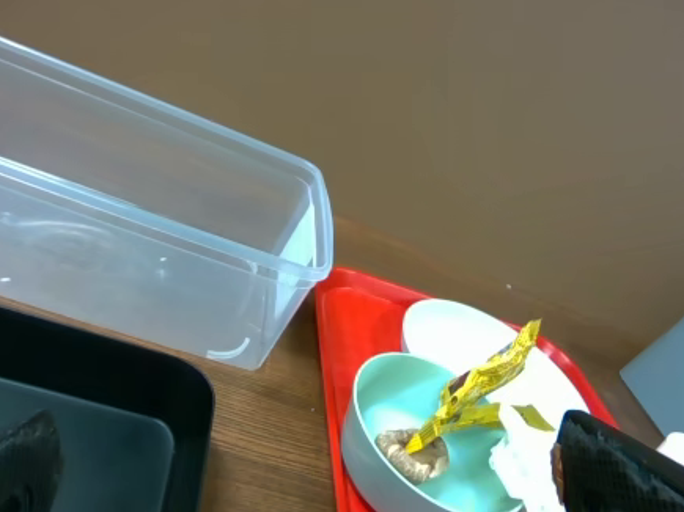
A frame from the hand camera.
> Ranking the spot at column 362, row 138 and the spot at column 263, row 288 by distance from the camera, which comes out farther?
The spot at column 362, row 138 lies farther out.
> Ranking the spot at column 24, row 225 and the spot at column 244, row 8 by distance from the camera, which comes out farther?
I'd go with the spot at column 244, row 8.
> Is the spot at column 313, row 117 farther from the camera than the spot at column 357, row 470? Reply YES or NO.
YES.
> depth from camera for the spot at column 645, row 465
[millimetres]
Approximately 74 mm.
